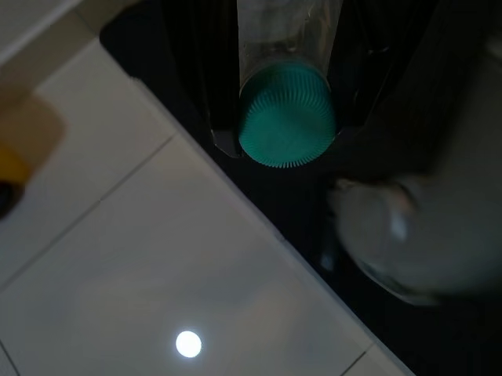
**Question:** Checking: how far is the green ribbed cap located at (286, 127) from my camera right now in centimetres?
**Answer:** 8.3

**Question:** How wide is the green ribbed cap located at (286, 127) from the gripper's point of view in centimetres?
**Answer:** 2.4

